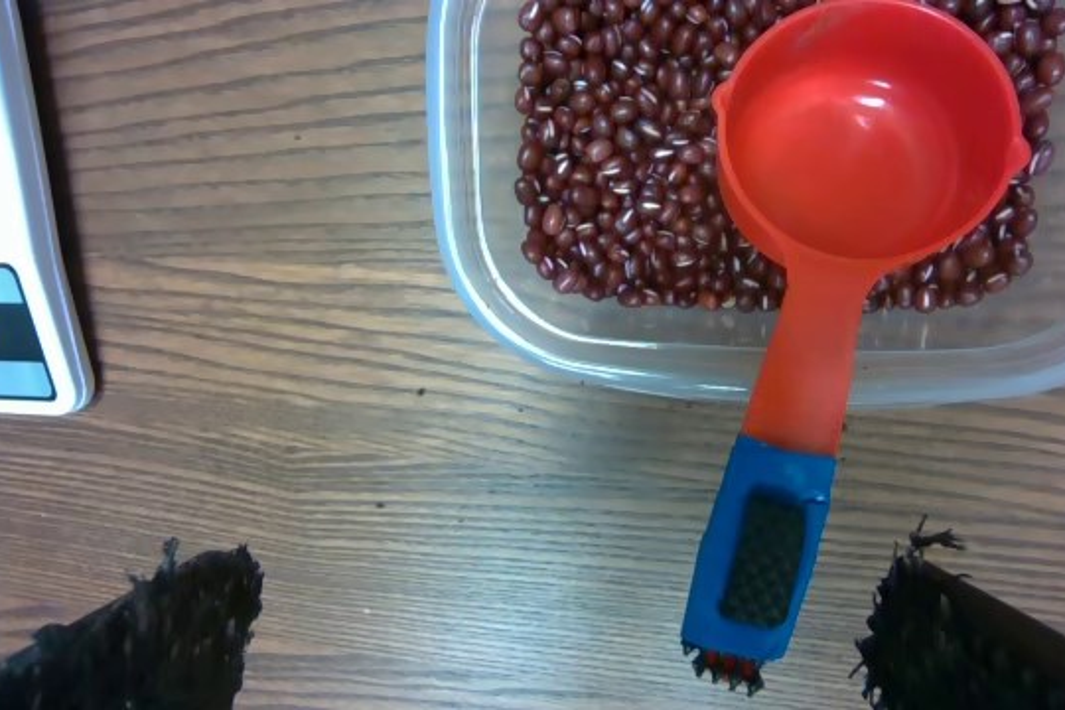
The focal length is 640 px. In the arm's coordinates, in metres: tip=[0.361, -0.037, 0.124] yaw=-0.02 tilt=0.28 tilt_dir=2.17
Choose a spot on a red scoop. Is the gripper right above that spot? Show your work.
Red scoop: pixel (864, 146)
Going straight down, the gripper lands at: (637, 376)
Error right in the picture ≈ 0.058 m
Error up in the picture ≈ 0.071 m
Picture right, in the arm's axes = (cos(yaw), sin(yaw)) = (cos(-0.02), sin(-0.02)) = (1.000, -0.020)
Picture up, in the arm's axes = (-sin(yaw), cos(yaw)) = (0.020, 1.000)
Move = error right × picture right + error up × picture up = 0.058 × (1.000, -0.020) + 0.071 × (0.020, 1.000) = (0.059, 0.070) m
Target = tip + move = (0.361, -0.037) + (0.059, 0.070) = (0.420, 0.033) m
Distance to move = √(0.059² + 0.070²) = 0.092 m
Lined up (within 0.02 m)? 0.092 ≥ 0.02, so no
